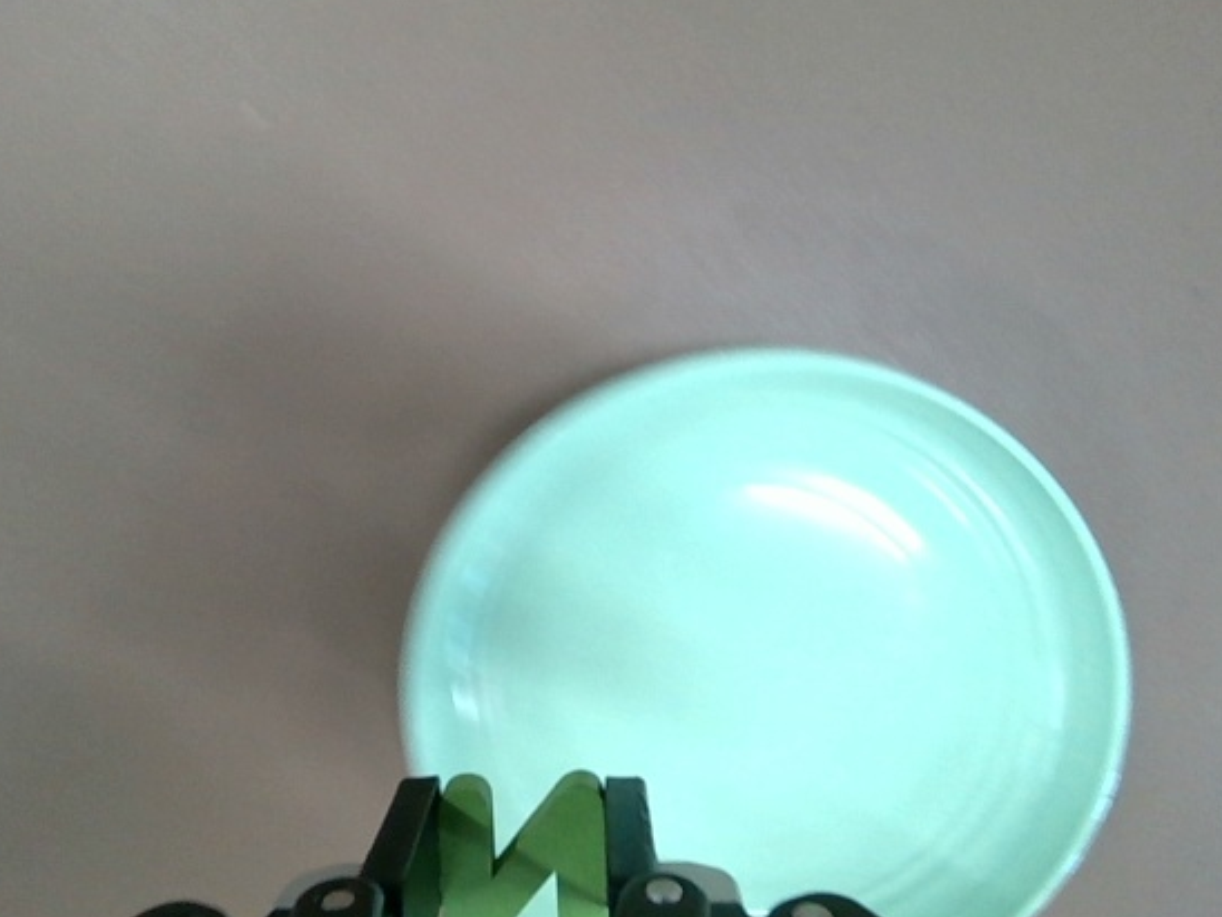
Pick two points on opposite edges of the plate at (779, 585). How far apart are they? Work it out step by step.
Actual span: about 19.1 cm
Edge pixels: (450, 527), (1126, 734)
Apparent span = sqrt((1126 - 450)^2 + (734 - 527)^2) = 707 px
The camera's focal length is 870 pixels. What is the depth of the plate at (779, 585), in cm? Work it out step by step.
Depth = focal length * actual span / apparent span = 870 * 19.1 / 707 = 23.5 cm
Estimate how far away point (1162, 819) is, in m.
0.26
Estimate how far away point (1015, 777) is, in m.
0.25
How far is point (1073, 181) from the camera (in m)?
0.23
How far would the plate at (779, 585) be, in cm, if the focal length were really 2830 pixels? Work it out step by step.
Depth = focal length * actual span / apparent span = 2830 * 19.1 / 707 = 76.5 cm
